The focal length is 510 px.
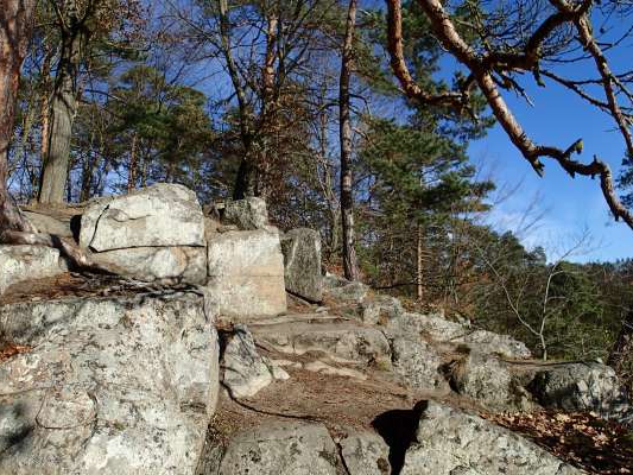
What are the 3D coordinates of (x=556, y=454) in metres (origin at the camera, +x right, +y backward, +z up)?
(2.31, -4.94, -2.09)

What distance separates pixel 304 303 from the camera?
7862 millimetres

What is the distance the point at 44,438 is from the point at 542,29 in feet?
11.8

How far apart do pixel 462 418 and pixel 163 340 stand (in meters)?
2.70

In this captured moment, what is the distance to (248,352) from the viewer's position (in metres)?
5.14

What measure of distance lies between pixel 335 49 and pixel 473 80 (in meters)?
9.82

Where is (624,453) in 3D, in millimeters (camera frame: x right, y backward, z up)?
(3128, -5229, -2193)

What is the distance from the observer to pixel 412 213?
1362 centimetres

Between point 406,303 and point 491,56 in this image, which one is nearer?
point 491,56

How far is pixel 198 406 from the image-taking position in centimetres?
407

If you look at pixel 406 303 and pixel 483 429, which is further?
pixel 406 303

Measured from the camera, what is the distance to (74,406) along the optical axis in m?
3.33

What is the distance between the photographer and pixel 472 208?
17074 mm

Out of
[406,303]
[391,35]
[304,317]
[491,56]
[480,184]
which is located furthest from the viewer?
[480,184]

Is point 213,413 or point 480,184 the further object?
point 480,184

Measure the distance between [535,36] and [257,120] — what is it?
10449mm

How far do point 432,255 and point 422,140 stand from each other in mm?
9298

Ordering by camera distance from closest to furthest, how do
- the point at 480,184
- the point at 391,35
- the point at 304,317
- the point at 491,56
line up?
the point at 491,56
the point at 391,35
the point at 304,317
the point at 480,184

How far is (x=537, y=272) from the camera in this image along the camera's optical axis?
15132mm

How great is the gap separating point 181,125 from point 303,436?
463 inches

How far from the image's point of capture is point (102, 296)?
4.55 metres

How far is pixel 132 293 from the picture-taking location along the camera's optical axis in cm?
466

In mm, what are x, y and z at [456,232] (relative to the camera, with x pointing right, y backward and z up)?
(4575, -16741, 174)
